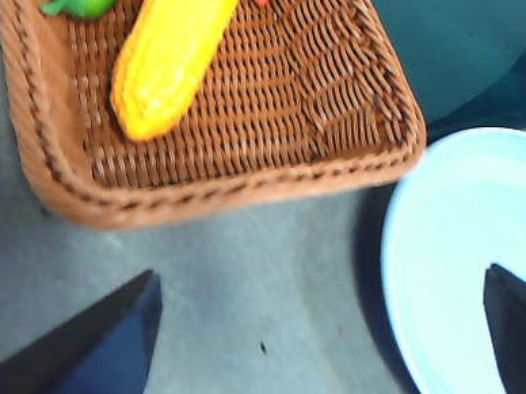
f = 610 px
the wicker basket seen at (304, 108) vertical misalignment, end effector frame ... down: 2 inches
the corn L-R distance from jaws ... left: 3 inches
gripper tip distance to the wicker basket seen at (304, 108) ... 10 inches
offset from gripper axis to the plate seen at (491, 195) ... right: 4 inches and down: 4 inches
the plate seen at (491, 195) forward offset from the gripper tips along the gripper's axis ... 11 inches
